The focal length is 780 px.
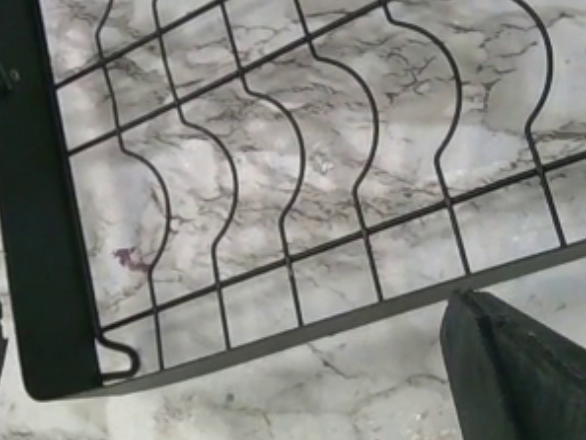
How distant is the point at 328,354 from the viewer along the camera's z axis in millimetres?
339

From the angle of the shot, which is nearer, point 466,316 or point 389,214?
point 466,316

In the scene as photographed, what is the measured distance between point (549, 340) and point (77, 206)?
0.303 m

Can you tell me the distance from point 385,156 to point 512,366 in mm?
230

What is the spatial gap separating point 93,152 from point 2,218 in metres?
0.086

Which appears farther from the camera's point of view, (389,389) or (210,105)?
(210,105)

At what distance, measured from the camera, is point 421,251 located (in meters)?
0.327

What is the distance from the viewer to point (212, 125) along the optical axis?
37.9 cm

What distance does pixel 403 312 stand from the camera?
323mm

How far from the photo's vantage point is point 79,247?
369 mm

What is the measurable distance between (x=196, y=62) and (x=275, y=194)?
0.084 metres

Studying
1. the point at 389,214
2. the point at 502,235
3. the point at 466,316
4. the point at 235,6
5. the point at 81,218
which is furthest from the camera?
the point at 81,218

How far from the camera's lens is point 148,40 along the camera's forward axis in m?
0.372

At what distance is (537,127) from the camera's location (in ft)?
1.027

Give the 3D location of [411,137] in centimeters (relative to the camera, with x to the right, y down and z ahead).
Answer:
(5.1, -3.6, 33.5)

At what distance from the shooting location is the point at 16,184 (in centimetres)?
34.4

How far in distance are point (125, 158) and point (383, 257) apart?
0.149 metres

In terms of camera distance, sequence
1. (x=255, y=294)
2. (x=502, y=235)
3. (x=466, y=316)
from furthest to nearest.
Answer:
(x=255, y=294), (x=502, y=235), (x=466, y=316)

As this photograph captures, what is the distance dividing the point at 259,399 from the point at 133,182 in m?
0.128

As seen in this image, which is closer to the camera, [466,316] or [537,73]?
[466,316]

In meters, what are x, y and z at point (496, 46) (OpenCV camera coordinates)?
(0.084, -0.072, 0.324)

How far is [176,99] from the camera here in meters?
0.366

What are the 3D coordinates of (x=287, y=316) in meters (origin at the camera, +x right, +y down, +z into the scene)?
(-0.003, 0.043, 0.350)
